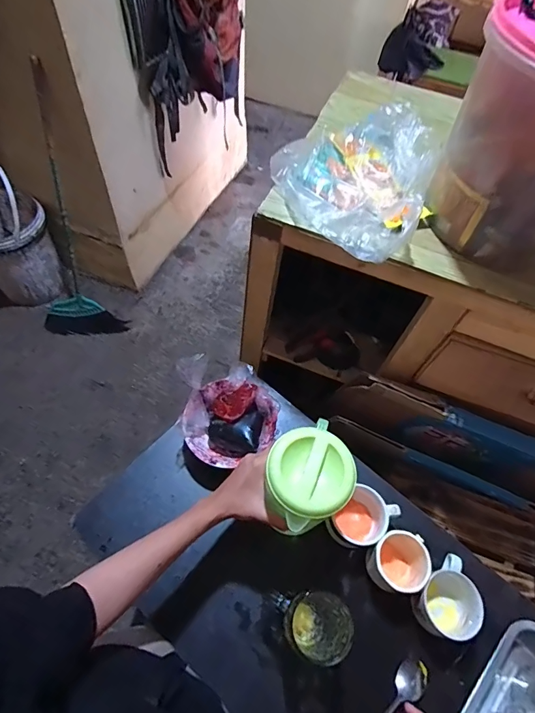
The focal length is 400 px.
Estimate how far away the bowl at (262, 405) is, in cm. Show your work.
Opposite edges: (180, 421), (277, 421)
Real size ≈ 16.2 cm
Size in pixels = 277 − 180 = 97 px
Distance = focal length × real size ÷ size in pixels = 400 × 16.2 ÷ 97 = 66.8 cm
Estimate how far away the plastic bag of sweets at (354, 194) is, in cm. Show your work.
Opposite edges: (270, 173), (434, 173)
Real size ≈ 23.8 cm
Size in pixels = 434 − 270 = 164 px
Distance = focal length × real size ÷ size in pixels = 400 × 23.8 ÷ 164 = 58.0 cm
